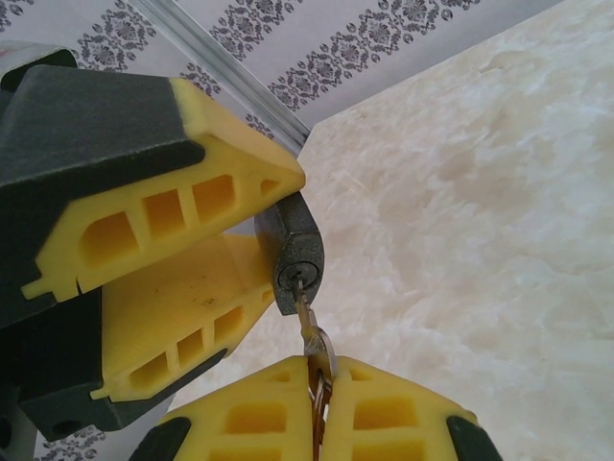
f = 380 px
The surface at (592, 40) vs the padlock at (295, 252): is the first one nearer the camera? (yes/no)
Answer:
no
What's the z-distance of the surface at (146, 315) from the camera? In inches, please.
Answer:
4.0in
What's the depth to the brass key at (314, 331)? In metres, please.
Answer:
0.088m
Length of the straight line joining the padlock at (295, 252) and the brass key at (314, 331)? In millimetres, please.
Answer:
19mm
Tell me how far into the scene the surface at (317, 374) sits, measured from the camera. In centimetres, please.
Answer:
8.0cm
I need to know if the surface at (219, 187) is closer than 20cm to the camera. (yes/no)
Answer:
yes
